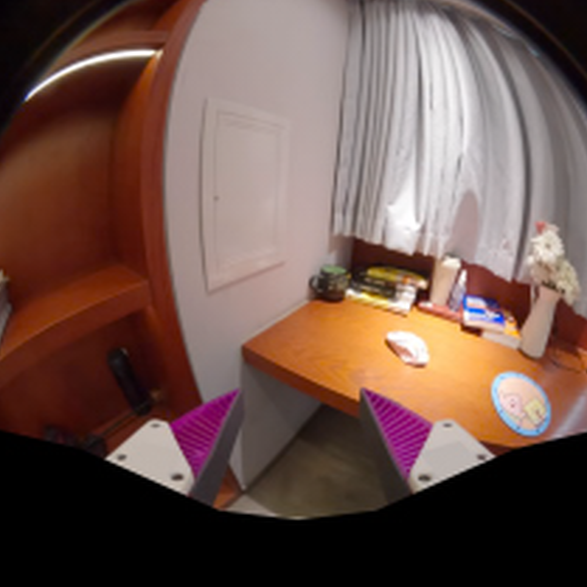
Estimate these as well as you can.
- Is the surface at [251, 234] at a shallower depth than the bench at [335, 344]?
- Yes
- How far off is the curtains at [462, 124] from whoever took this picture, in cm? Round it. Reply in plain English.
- About 44 centimeters.
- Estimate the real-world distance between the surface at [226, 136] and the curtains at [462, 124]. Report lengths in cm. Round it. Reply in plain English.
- About 65 centimeters.
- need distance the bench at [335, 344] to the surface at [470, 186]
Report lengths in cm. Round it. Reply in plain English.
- approx 59 centimeters
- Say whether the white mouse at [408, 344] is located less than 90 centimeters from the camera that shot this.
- Yes
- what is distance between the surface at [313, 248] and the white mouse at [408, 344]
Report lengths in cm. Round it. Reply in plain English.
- Around 38 centimeters.
